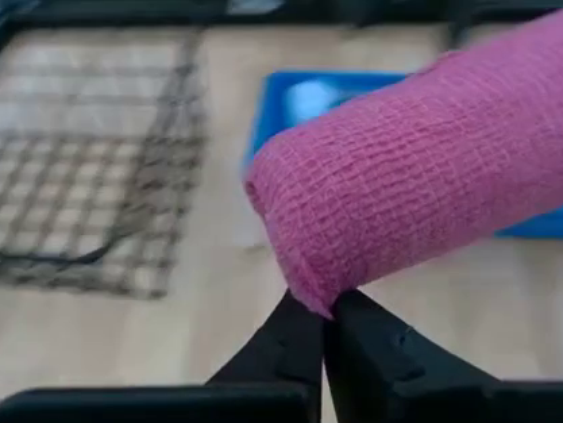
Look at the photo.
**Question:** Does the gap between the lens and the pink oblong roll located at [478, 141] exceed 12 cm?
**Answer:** No

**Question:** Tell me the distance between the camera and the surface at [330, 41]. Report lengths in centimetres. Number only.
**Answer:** 47.6

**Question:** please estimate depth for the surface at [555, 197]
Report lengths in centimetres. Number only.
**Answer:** 10.4

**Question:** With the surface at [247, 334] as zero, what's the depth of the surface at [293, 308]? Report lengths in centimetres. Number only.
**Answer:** -22.1

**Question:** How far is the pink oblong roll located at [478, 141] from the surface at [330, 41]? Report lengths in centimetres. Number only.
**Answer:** 41.5

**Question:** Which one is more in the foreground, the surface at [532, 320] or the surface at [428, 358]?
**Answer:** surface at [428, 358]

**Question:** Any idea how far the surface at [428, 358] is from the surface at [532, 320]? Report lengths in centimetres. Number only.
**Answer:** 27.9

